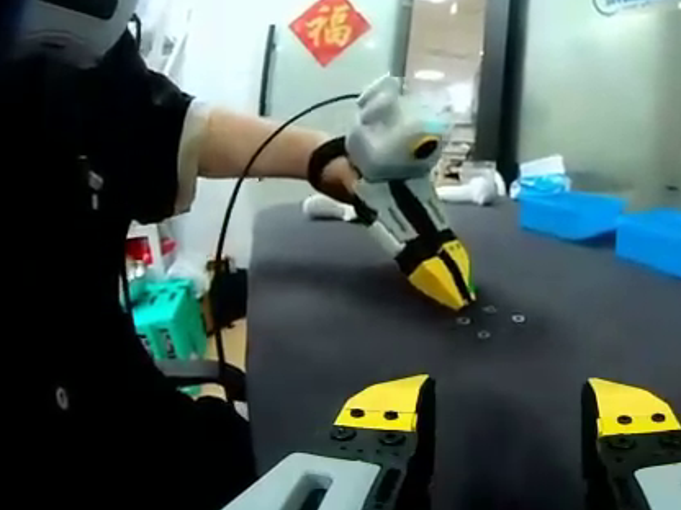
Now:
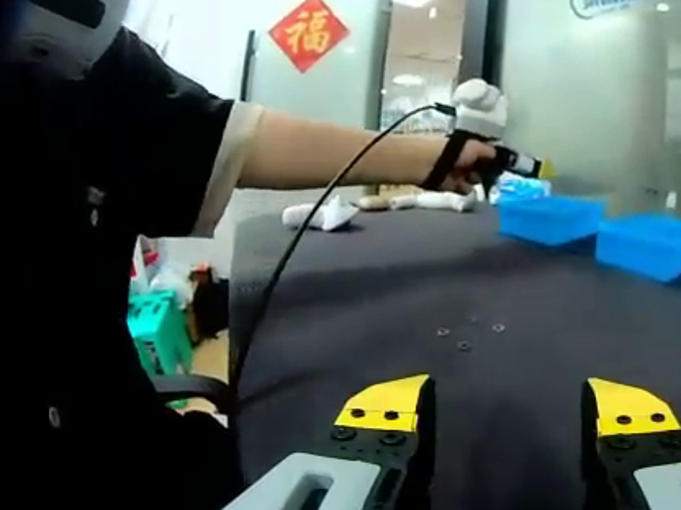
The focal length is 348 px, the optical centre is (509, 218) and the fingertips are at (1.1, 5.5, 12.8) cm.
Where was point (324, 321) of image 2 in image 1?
[342, 311]
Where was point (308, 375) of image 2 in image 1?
[322, 366]
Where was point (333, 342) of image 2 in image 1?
[349, 333]
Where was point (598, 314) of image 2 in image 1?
[616, 309]
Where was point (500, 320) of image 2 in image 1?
[520, 311]
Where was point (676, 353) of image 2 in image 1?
out of view
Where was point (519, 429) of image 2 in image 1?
[525, 426]
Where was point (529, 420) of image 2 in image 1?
[536, 417]
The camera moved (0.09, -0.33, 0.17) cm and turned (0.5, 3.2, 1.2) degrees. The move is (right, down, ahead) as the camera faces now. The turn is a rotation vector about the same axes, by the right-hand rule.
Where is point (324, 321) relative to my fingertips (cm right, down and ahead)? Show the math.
Match in image 1: (342, 311)
Lens distortion: too large to triangulate
Depth: about 24.5 cm
Right of the camera: about -15.0 cm
Down from the camera: about 8.3 cm
Offset = (right, down, depth) - fingertips = (-15.0, 8.3, 24.5) - (1.1, 5.5, 12.8) = (-16.1, 2.8, 11.7) cm
Would the fingertips close on that exact spot? no
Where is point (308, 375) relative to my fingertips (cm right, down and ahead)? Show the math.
Match in image 1: (322, 366)
Lens distortion: too large to triangulate
Depth: about 17.5 cm
Right of the camera: about -12.6 cm
Down from the camera: about 9.8 cm
Offset = (right, down, depth) - fingertips = (-12.6, 9.8, 17.5) - (1.1, 5.5, 12.8) = (-13.7, 4.3, 4.7) cm
Would the fingertips close on that exact spot? no
